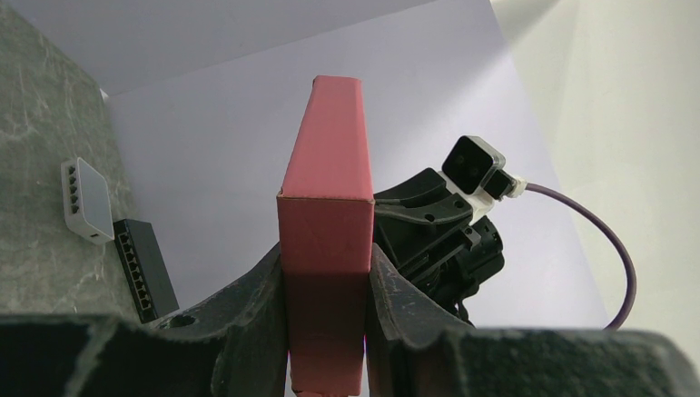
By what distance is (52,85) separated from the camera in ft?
1.85

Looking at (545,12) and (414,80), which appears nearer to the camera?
(414,80)

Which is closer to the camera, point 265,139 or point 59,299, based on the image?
point 59,299

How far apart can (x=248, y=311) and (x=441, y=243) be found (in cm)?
25.4

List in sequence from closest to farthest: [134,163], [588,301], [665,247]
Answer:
[134,163] → [588,301] → [665,247]

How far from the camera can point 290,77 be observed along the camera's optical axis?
852 mm

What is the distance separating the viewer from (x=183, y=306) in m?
0.74

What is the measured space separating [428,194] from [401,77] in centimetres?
62.8

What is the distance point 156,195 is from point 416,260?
64.3 cm

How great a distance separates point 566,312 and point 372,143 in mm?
578

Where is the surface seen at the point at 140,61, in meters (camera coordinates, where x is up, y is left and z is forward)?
(0.261, 0.399, 0.739)

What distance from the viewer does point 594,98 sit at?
3.301 ft

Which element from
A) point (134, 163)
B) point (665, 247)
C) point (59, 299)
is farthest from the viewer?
point (665, 247)

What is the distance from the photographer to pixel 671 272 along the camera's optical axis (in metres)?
0.98

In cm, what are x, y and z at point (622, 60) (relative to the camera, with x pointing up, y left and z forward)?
(36.1, -71.3, 102.1)

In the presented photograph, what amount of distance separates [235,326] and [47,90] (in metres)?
0.65

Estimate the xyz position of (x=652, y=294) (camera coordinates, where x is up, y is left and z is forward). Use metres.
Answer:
(-0.239, -0.752, 0.967)

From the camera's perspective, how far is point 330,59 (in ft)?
2.86

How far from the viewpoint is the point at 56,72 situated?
1.939 ft

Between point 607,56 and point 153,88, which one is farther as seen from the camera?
point 607,56

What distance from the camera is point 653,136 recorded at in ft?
3.32

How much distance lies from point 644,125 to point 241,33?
1.02 m

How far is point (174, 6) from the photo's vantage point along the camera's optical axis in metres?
0.65
